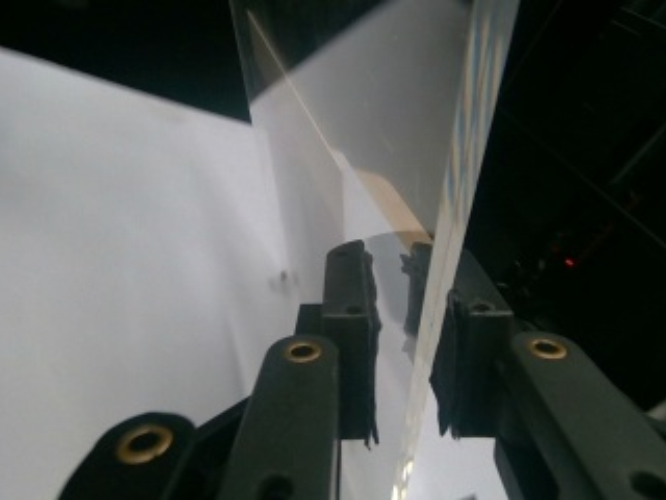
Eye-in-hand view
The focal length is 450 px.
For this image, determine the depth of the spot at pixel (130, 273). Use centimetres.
About 33.5 cm.
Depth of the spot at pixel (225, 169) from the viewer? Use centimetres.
About 50.4 cm.
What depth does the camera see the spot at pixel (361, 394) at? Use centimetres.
About 7.7 cm.
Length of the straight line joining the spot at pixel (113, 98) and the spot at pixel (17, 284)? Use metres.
About 0.286 m.
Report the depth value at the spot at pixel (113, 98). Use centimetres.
About 50.2 cm.
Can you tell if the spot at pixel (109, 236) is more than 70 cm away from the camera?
No.
